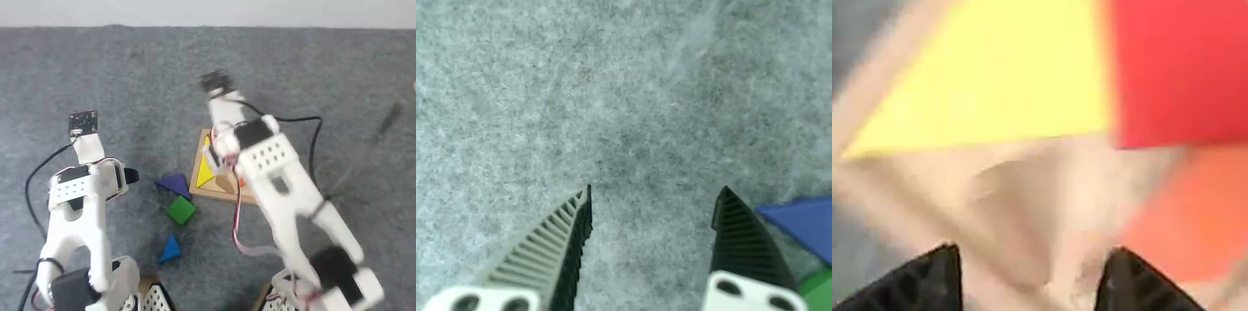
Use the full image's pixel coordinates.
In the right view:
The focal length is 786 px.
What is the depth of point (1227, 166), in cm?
20.3
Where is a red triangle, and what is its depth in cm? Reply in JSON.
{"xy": [1196, 51], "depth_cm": 19.6}
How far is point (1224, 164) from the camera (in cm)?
20.3
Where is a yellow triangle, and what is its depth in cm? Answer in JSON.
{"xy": [1006, 51], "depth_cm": 20.1}
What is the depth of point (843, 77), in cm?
20.7
